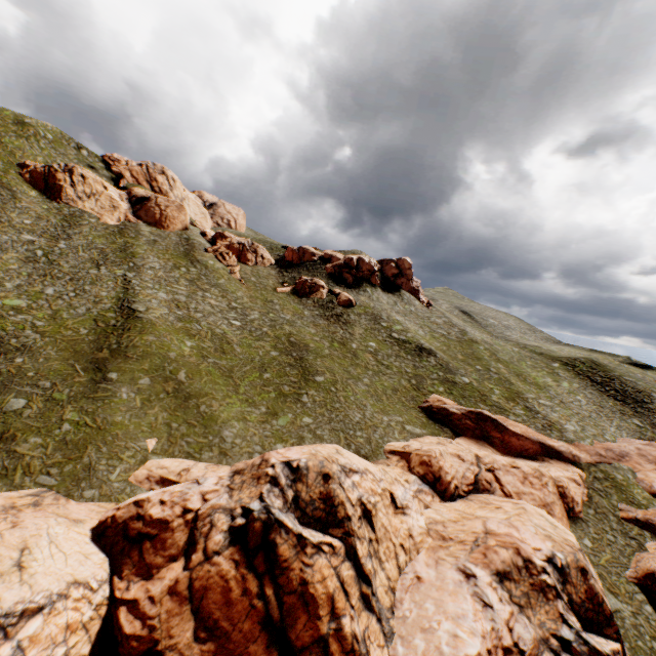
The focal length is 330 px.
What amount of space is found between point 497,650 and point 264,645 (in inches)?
451

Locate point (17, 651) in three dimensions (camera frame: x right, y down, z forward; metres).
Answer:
(-11.50, 11.99, 12.16)

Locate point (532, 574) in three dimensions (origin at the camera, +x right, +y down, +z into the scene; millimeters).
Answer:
(12040, 14515, 19312)

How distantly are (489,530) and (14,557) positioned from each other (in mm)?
26349

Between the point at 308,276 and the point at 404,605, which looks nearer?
the point at 404,605

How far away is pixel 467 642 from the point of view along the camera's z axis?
1591cm

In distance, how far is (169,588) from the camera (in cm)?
1562

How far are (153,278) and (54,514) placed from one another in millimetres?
33436

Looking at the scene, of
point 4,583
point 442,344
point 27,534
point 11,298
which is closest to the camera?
point 4,583

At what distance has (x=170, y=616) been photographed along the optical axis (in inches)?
591

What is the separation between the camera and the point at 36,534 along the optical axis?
15.3m

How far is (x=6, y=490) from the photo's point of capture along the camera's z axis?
20141mm

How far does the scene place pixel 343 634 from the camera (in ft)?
52.8

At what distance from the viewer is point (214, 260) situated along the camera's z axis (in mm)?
57156

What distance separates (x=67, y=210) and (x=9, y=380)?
3654cm

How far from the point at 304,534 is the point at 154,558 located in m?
7.75

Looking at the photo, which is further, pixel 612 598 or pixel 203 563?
pixel 612 598

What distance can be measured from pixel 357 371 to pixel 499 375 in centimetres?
2530

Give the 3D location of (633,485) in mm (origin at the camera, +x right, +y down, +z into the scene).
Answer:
(33377, 17164, 35781)

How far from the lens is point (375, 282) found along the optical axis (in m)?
67.0

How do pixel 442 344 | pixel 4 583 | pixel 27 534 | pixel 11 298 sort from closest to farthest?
pixel 4 583
pixel 27 534
pixel 11 298
pixel 442 344

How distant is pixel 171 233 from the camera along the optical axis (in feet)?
195

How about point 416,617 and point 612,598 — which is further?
point 612,598
